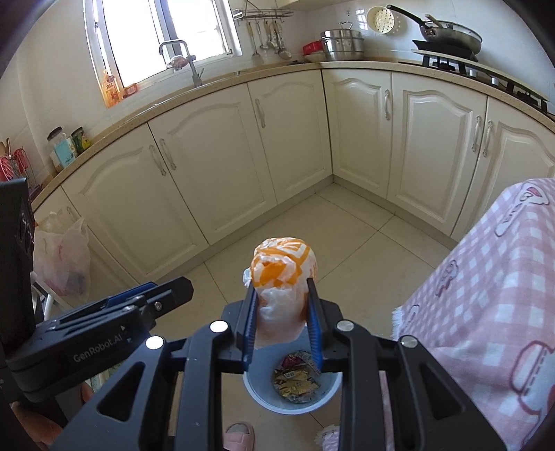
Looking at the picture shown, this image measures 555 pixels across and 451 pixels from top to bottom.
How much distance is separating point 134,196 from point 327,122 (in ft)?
3.359

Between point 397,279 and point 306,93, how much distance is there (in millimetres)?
963

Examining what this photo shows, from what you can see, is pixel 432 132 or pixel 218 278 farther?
pixel 218 278

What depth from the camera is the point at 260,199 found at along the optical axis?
1.084m

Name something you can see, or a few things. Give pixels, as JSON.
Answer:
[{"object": "steel pots", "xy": [342, 45]}]

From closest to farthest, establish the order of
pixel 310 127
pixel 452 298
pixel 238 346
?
1. pixel 238 346
2. pixel 452 298
3. pixel 310 127

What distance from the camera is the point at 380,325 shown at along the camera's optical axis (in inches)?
26.61

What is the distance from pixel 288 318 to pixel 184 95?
2.681 feet

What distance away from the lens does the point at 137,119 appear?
551 millimetres

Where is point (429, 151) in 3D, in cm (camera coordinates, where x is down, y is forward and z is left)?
(-32.9, 67.0, -61.5)

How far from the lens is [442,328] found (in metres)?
0.161

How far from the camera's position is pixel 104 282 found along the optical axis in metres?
0.762

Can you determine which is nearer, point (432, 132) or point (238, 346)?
point (238, 346)

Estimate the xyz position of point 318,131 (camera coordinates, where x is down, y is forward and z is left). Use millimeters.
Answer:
(-550, 1061, -215)

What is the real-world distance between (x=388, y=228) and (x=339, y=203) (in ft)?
1.095

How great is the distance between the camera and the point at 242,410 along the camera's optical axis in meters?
0.539

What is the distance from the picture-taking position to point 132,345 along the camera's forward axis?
66 millimetres

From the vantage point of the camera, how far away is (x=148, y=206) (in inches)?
29.61
